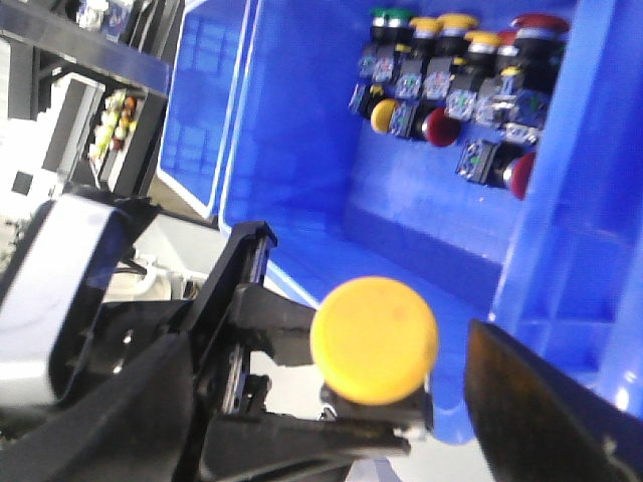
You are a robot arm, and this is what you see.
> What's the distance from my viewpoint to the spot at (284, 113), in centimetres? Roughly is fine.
56 cm
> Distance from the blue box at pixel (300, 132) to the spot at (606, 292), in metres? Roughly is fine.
0.40 m
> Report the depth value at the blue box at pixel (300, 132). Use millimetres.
571 mm
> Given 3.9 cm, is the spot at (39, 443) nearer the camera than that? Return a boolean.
false
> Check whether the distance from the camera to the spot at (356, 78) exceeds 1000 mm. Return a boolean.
false
